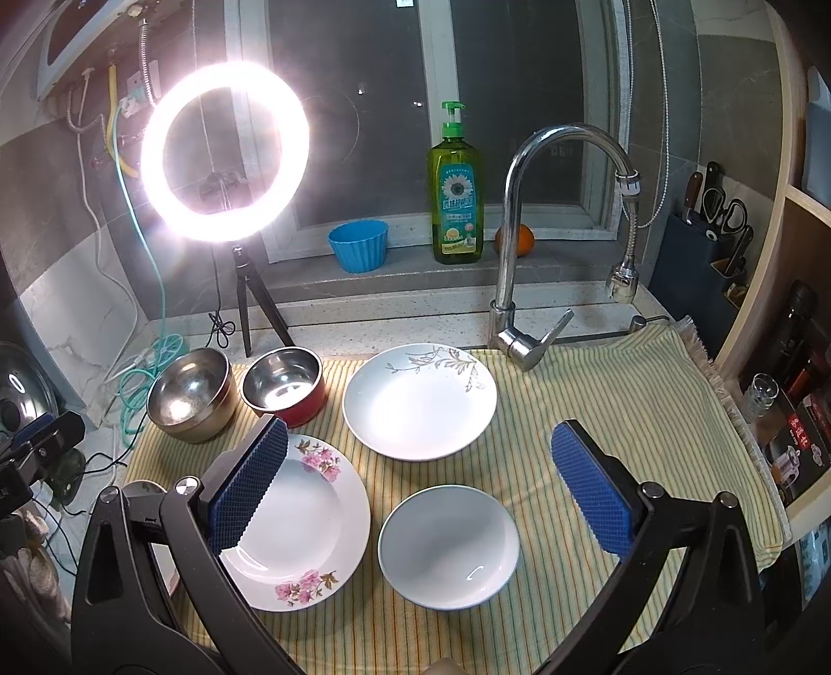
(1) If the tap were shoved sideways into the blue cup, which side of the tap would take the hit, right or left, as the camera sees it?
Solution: left
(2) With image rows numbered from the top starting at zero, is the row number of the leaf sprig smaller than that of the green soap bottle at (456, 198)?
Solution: no
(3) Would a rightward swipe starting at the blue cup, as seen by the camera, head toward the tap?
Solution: yes
